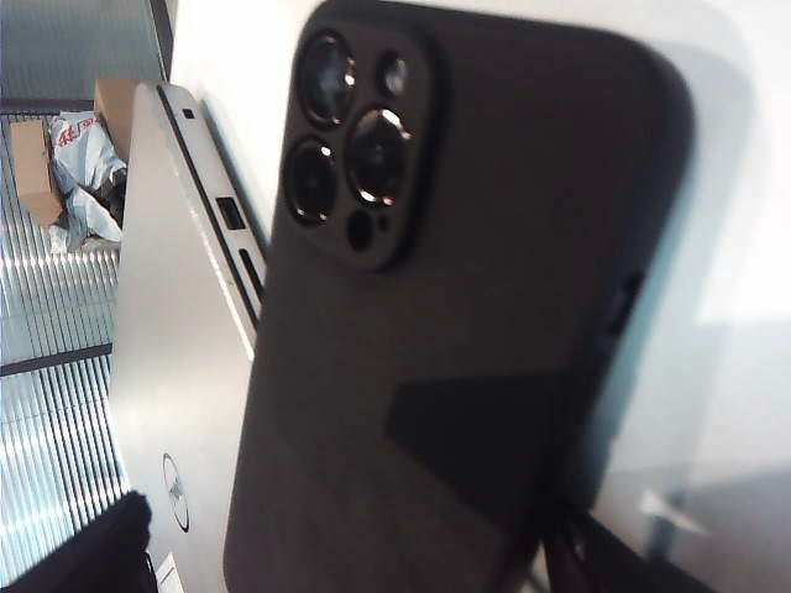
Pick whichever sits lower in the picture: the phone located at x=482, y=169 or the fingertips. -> the fingertips
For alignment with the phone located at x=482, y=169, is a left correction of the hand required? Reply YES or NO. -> NO
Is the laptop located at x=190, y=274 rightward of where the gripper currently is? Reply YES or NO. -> NO
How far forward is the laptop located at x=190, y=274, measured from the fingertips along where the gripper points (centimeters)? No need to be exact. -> 11 cm
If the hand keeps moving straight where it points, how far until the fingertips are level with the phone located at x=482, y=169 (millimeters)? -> 21 mm
